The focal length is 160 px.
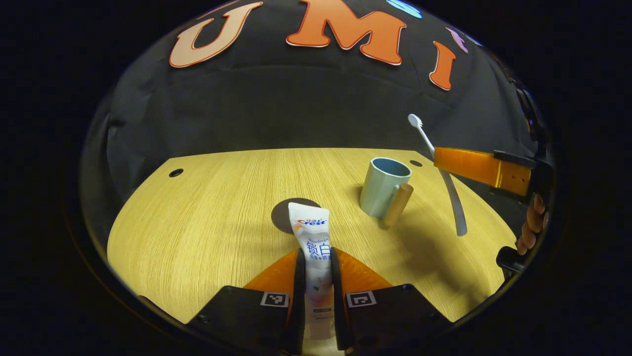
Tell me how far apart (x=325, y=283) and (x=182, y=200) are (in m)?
0.369

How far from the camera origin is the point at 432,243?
0.710ft

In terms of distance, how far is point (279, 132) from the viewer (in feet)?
1.598

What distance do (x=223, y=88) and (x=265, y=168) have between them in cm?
31.4

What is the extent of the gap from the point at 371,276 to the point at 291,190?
0.279m

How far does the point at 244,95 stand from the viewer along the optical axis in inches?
14.35

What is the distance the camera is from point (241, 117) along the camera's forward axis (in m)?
0.417

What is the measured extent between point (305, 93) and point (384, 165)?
1.080 feet

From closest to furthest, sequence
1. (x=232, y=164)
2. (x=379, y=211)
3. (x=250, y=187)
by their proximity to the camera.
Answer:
(x=379, y=211) < (x=250, y=187) < (x=232, y=164)

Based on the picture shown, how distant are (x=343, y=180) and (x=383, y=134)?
311 mm

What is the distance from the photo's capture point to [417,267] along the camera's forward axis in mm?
178

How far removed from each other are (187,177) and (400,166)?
53.9 cm

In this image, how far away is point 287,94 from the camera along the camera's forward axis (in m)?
0.390

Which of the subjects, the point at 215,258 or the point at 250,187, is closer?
the point at 215,258

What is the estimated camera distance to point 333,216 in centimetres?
28.0

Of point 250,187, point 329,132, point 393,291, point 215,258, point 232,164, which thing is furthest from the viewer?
point 329,132

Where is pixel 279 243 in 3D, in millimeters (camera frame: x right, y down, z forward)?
(-57, 106, 221)

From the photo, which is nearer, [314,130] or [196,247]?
[196,247]

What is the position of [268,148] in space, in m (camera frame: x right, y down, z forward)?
(-0.170, -0.136, 0.528)

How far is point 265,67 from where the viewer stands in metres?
0.308

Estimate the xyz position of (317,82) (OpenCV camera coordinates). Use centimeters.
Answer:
(0.1, -32.7, 37.4)

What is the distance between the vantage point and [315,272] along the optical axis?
109 millimetres
